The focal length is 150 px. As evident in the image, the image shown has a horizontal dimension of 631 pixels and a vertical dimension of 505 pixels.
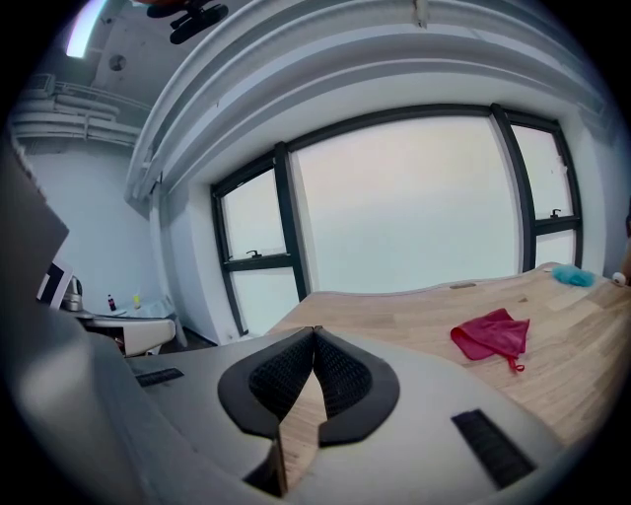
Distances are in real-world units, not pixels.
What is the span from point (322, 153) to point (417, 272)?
1.013m

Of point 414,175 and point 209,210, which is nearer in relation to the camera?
point 414,175

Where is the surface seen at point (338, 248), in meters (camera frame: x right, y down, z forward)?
(0.152, -0.023, 0.986)

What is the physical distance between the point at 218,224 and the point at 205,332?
1.198m

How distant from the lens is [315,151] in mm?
955

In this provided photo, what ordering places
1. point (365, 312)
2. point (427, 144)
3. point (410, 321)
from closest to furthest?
point (410, 321), point (365, 312), point (427, 144)

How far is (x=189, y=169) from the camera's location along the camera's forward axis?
106.4 cm

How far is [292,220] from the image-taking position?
97.2 cm

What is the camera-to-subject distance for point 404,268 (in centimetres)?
83.9

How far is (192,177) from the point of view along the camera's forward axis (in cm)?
103.9

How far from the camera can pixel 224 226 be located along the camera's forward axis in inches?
53.30

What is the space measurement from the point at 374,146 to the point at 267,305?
148.5cm

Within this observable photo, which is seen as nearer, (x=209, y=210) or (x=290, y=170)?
(x=290, y=170)

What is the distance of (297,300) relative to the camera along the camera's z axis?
1.115 m

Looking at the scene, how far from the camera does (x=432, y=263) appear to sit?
76.8cm

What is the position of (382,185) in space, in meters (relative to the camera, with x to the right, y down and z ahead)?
(0.406, -0.403, 0.827)

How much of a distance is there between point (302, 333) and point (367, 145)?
109.3 cm
